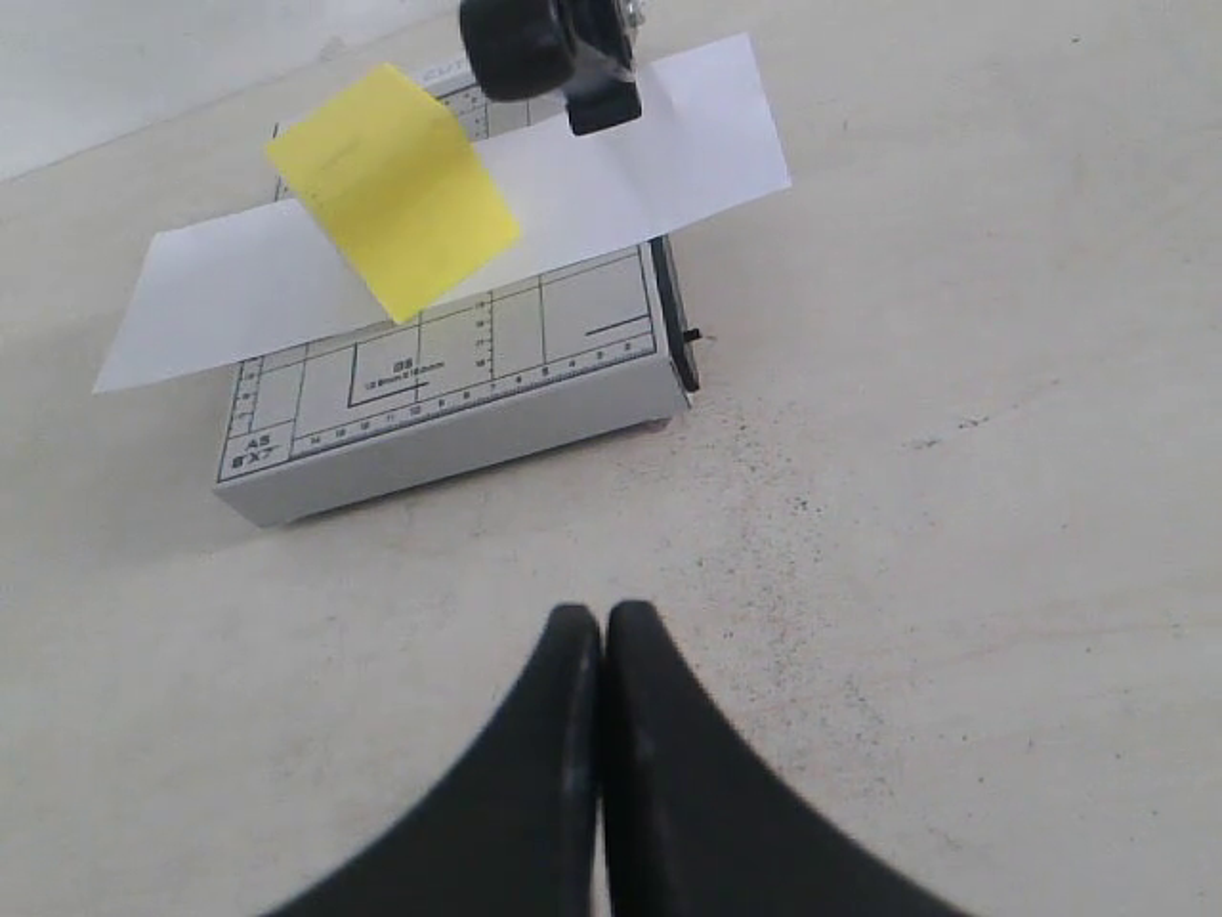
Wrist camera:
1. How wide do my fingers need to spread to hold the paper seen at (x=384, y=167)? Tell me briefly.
That'd be about 0.061 m.
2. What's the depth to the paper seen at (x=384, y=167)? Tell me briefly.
Somewhere near 0.332 m.
